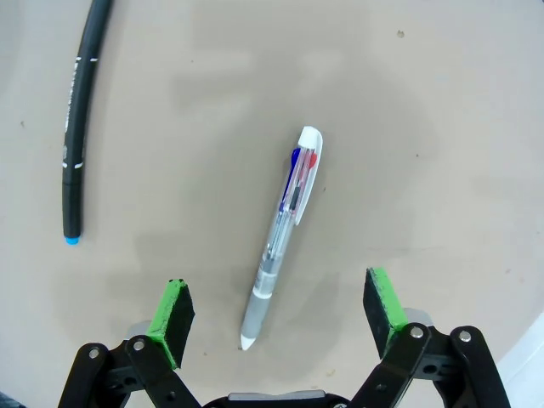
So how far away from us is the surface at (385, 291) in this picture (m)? That's 0.115 m.
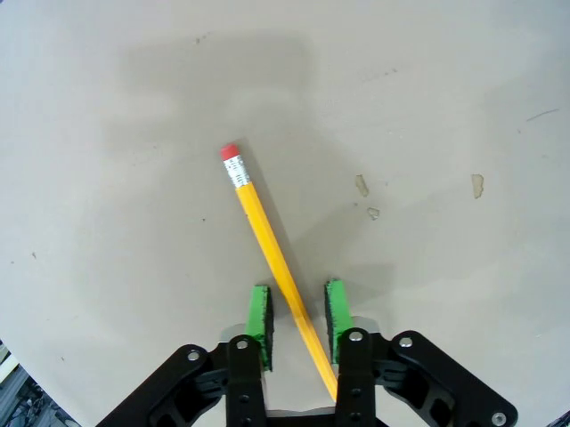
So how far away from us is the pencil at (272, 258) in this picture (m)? That's 0.144 m.
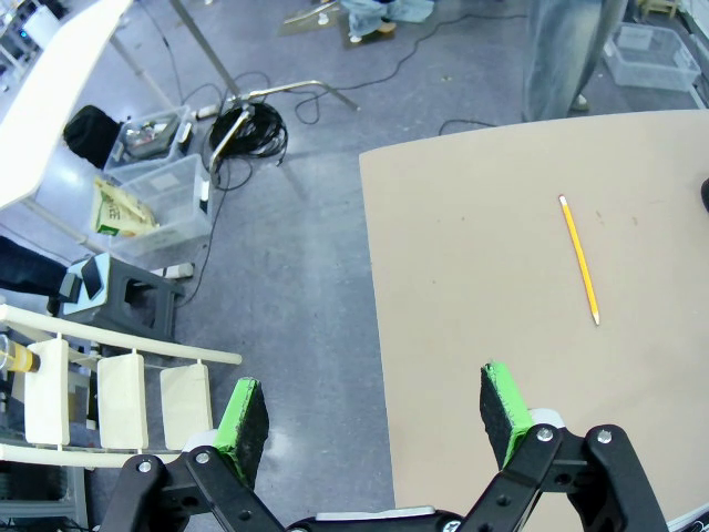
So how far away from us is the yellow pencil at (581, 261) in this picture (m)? That's 0.452 m.
